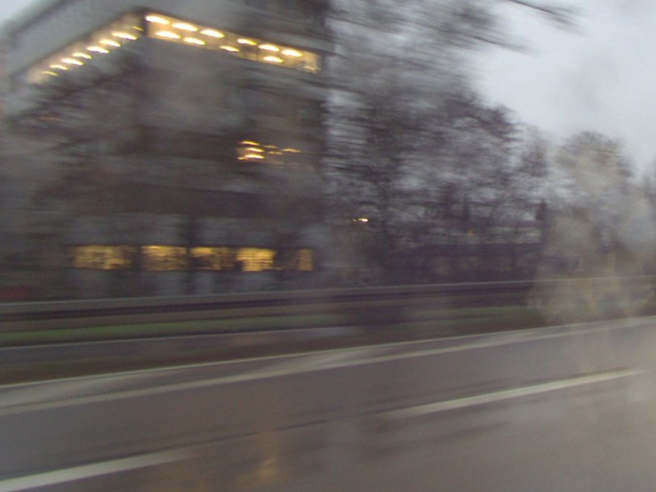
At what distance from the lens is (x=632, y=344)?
391 inches

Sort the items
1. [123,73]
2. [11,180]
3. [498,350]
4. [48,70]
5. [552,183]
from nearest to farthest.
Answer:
1. [498,350]
2. [123,73]
3. [11,180]
4. [48,70]
5. [552,183]

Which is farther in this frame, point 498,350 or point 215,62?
point 215,62

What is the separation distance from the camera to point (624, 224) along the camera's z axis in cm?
4615

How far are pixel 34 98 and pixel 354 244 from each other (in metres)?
22.0

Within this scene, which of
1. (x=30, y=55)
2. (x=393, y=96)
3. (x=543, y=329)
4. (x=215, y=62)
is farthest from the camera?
(x=30, y=55)

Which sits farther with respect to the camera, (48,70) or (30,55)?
(30,55)

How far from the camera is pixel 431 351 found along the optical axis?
9.65 m

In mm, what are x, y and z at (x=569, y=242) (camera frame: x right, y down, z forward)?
(15861, -207, 46851)

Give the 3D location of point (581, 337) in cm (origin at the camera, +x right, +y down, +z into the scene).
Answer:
(385, 134, 1081)

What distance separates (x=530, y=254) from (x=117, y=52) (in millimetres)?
32122

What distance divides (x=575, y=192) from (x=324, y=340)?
35.2 m

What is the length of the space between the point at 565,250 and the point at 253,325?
24.5 meters

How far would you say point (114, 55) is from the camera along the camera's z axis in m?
13.7

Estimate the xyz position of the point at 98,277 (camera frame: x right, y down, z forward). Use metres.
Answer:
(-7.92, 1.07, 28.19)

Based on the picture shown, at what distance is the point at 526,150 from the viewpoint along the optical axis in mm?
39845

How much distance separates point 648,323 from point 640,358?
389 cm

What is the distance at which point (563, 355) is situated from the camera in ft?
29.9

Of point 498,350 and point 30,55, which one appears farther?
point 30,55

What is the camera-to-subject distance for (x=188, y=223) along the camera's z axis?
114ft

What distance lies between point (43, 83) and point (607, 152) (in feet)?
97.0

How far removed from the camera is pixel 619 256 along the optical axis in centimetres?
4588

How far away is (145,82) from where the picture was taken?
1234 cm
